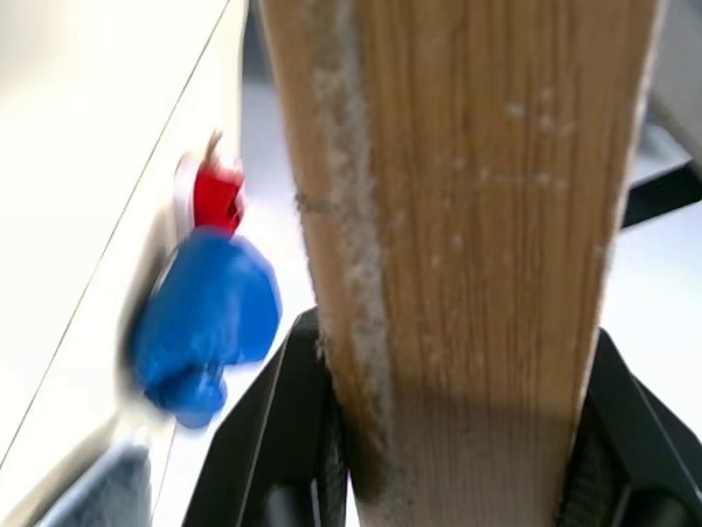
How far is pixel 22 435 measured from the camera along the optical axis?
23.4 centimetres

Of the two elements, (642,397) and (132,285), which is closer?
(642,397)

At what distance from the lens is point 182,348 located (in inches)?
12.58

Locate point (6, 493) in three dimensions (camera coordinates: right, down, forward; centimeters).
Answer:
(-14.7, 9.8, 22.9)

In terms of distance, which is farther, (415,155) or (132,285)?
(132,285)

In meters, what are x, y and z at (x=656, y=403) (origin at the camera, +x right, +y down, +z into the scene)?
(0.036, 0.017, 0.062)

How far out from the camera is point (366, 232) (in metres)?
0.053

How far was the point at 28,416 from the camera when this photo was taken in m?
0.236

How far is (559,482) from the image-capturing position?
6.5 centimetres

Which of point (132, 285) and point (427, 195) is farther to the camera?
point (132, 285)

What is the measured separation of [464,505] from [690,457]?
2.8cm

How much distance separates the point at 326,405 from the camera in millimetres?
62

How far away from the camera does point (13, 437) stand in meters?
0.226

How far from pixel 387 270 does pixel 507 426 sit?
0.079 feet

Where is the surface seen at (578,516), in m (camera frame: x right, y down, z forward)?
(0.028, 0.031, 0.064)

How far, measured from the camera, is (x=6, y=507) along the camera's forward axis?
231 mm

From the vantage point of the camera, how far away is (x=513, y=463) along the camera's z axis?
6.4 centimetres

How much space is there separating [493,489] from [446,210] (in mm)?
38

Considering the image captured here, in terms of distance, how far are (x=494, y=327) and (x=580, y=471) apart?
0.92 inches
